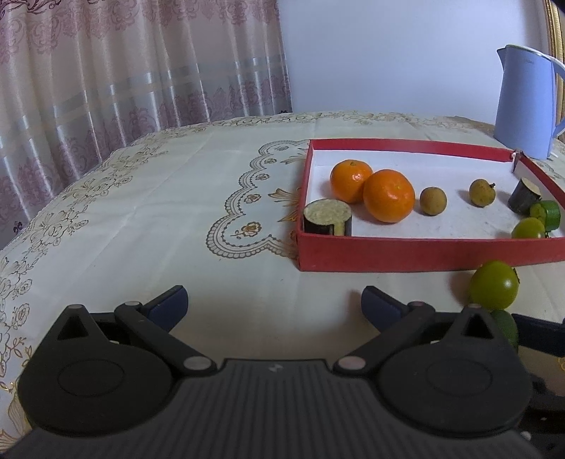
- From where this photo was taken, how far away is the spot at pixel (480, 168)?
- Approximately 27.0 cm.
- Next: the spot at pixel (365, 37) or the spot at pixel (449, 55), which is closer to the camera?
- The spot at pixel (449, 55) is in front.
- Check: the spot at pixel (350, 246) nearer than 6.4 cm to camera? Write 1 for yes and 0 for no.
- 0
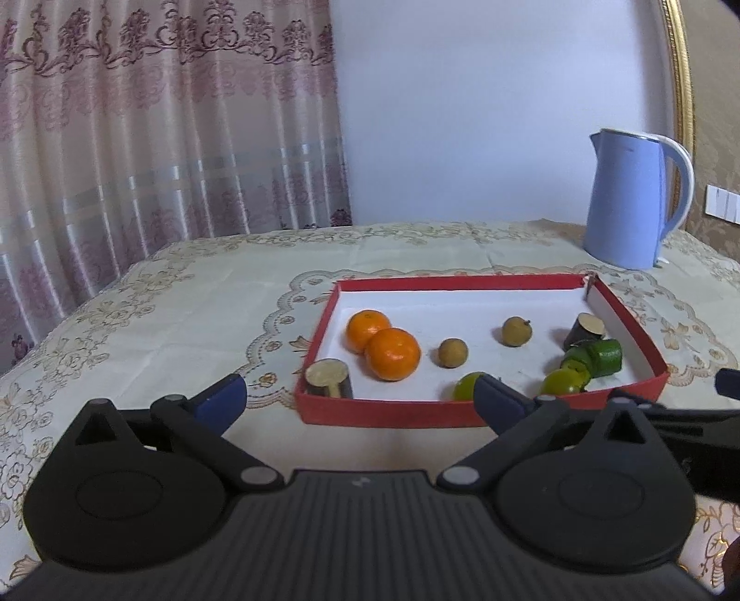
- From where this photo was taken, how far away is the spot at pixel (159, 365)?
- Approximately 32.0 cm.
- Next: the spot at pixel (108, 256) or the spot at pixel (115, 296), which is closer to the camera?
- The spot at pixel (115, 296) is in front.
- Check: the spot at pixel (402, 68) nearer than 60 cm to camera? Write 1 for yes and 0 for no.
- 0
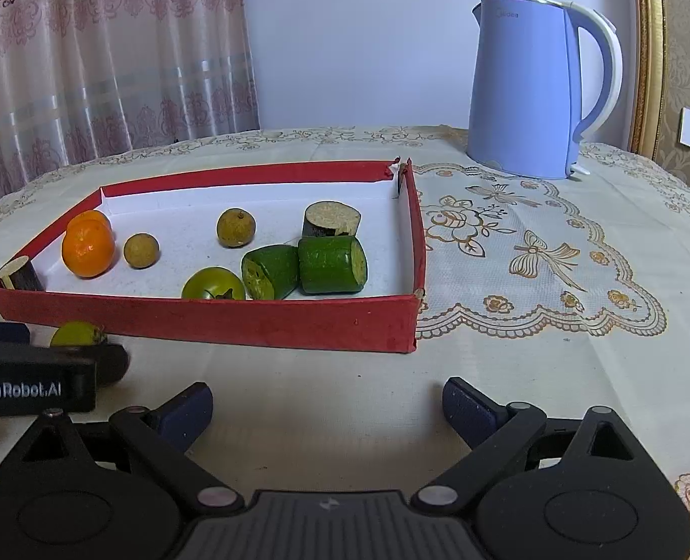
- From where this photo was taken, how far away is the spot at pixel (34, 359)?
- Approximately 9.1 cm.
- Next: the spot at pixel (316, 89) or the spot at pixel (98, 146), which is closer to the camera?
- The spot at pixel (98, 146) is in front.
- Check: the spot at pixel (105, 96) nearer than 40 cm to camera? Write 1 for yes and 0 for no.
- 0
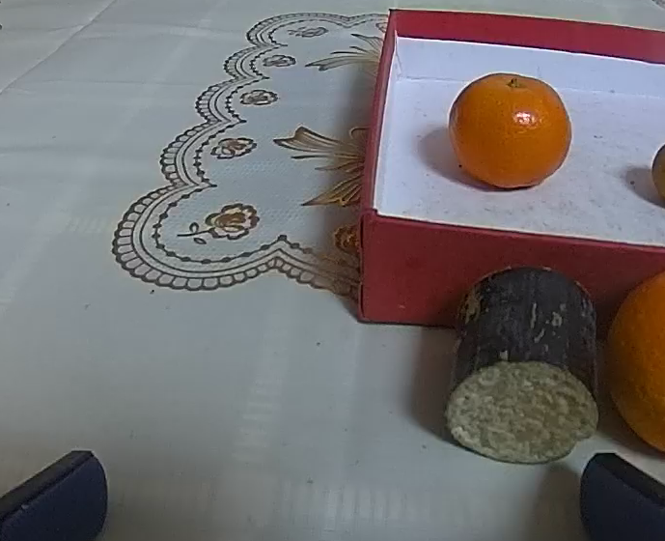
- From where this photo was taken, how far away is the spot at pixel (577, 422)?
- Approximately 14.6 cm.
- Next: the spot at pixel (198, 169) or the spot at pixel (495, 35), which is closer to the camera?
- The spot at pixel (198, 169) is in front.
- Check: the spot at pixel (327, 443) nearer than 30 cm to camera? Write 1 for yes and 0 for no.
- 1
